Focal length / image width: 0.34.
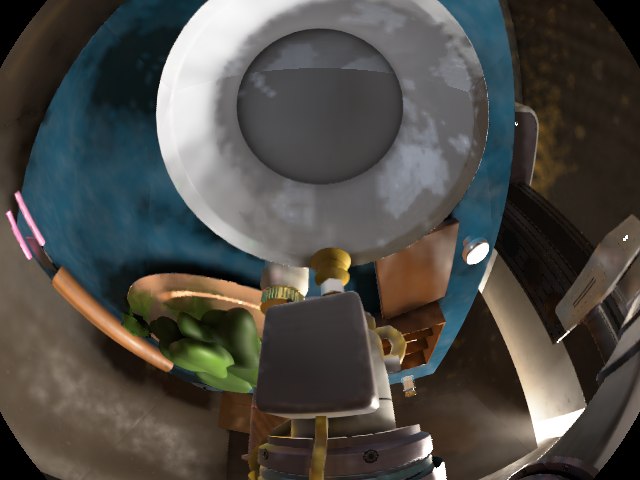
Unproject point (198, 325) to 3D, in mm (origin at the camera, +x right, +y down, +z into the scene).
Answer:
(-217, 153, 330)

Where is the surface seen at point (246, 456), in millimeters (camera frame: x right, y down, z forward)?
(-268, 789, 484)

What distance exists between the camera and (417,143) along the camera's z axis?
0.155 metres

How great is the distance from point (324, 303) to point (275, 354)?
21mm

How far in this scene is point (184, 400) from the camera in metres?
1.036

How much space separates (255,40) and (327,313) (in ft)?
0.594

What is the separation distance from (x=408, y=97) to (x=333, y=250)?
154 millimetres

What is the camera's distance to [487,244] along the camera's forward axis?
0.713 ft

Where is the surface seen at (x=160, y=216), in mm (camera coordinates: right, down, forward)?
(-221, -33, 247)

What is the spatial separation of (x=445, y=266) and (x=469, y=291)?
159 millimetres

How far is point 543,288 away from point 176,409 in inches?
80.20

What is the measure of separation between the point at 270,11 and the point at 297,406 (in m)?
0.177

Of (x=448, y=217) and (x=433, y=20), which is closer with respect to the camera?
(x=433, y=20)

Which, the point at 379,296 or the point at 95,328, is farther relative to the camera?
the point at 95,328

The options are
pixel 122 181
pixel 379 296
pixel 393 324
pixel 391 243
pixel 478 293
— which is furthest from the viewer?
pixel 478 293

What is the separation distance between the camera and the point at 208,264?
0.306 m

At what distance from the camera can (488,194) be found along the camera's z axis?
0.779ft

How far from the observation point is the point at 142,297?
13.51 inches

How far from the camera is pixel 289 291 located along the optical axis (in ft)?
0.739

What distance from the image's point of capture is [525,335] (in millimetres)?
1008

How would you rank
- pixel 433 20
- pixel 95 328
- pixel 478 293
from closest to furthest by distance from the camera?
pixel 433 20, pixel 95 328, pixel 478 293

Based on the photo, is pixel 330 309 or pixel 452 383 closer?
pixel 330 309

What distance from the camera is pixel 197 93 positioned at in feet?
0.313
